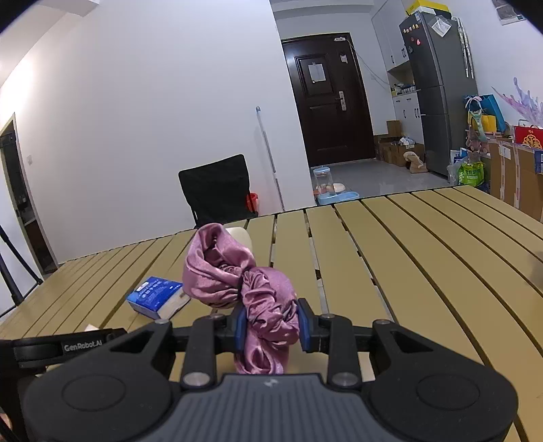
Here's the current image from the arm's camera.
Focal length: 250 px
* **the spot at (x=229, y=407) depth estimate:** 46 mm
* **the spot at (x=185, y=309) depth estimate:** 284 mm
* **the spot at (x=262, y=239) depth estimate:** 424 mm
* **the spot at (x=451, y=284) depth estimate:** 214 mm
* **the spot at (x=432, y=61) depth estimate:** 1514 mm
